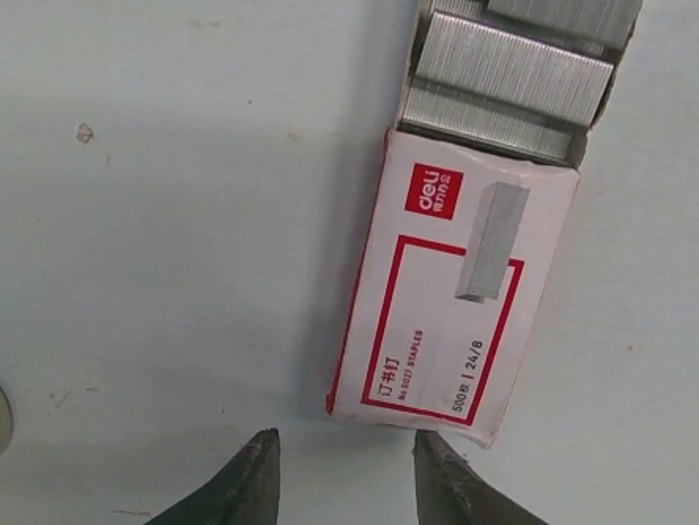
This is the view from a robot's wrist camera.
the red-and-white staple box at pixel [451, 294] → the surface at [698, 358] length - 6 cm.
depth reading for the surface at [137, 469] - 17 cm.
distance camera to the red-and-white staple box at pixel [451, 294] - 13 cm.
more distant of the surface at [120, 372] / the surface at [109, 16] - The surface at [120, 372].
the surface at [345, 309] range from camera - 15 cm.
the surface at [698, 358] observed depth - 14 cm.
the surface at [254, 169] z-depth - 13 cm.
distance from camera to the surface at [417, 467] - 14 cm.
